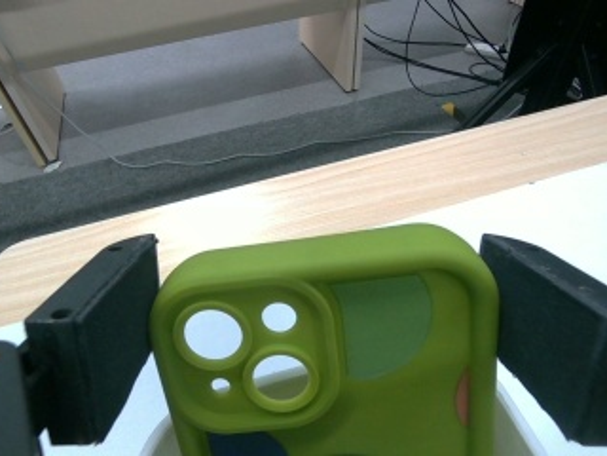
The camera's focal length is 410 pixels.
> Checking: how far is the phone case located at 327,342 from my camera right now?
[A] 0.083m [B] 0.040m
A
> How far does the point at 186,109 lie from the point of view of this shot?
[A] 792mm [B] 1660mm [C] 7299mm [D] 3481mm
B
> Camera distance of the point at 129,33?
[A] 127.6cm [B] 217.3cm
A
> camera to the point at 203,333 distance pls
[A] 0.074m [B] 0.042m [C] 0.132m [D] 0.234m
D
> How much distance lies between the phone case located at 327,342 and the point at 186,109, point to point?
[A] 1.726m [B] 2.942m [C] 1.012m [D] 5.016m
A
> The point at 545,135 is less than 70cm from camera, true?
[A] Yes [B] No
A
